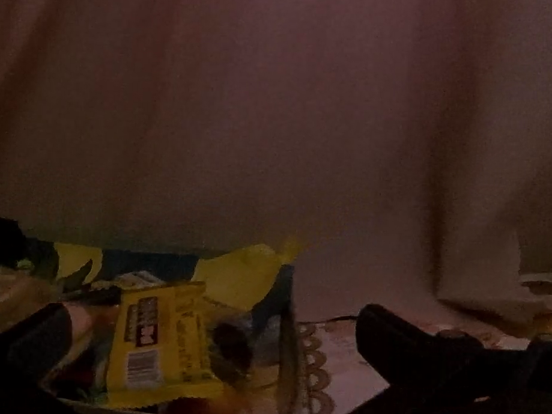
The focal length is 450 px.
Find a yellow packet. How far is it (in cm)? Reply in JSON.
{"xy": [158, 354], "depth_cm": 20.7}
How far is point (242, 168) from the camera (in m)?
0.446
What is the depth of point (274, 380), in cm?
23.0
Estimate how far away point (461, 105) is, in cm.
45.7
